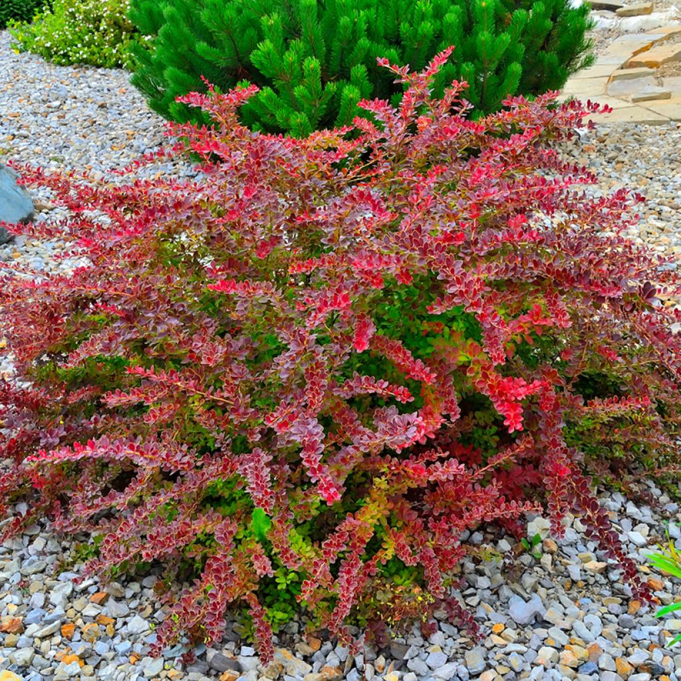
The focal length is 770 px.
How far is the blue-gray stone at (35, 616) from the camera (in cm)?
197.7
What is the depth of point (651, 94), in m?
6.367
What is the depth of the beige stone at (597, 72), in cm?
758.2
